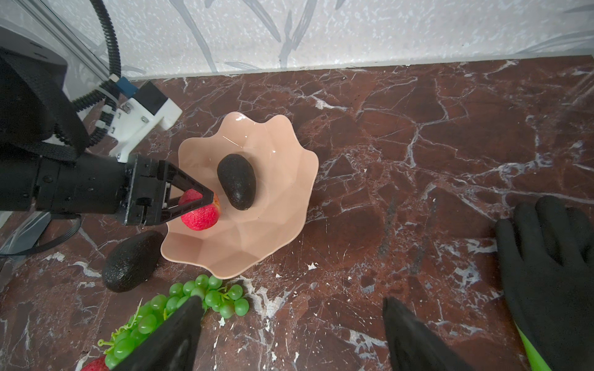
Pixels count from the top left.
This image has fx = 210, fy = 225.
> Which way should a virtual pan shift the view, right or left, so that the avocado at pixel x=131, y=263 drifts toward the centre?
left
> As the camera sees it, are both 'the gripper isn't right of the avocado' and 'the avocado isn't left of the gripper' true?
no
